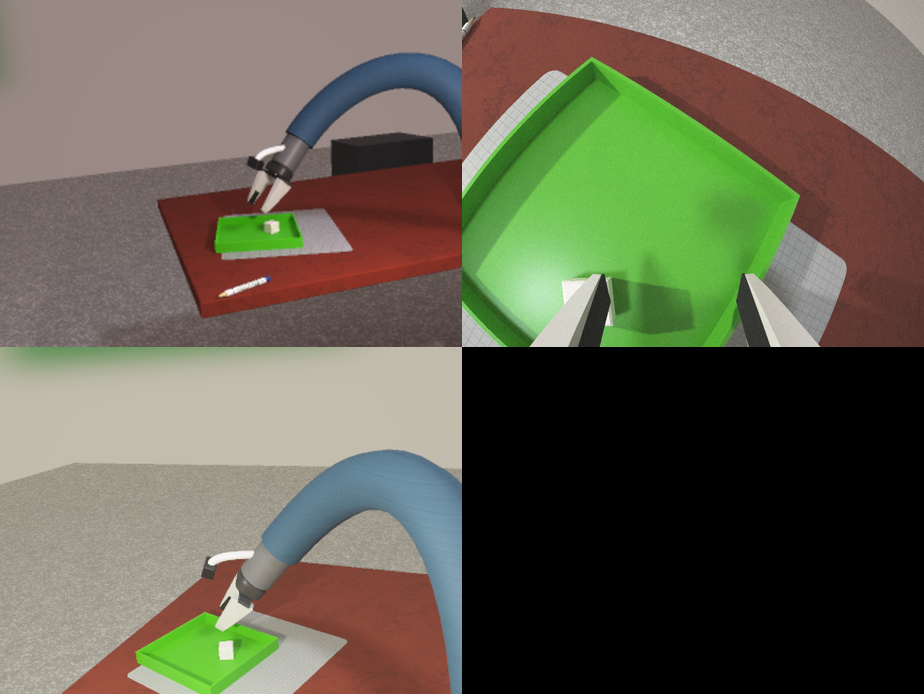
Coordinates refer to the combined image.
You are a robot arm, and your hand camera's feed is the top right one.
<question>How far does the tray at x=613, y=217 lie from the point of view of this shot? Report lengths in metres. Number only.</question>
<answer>0.145</answer>
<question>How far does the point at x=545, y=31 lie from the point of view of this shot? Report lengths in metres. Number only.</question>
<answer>0.186</answer>
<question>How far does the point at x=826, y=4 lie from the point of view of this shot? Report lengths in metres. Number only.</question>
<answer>1.875</answer>
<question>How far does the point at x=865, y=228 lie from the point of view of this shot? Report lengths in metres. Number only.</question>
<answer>0.197</answer>
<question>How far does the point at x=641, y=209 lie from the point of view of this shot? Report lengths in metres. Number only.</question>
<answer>0.151</answer>
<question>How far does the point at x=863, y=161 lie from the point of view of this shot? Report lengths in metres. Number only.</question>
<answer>0.228</answer>
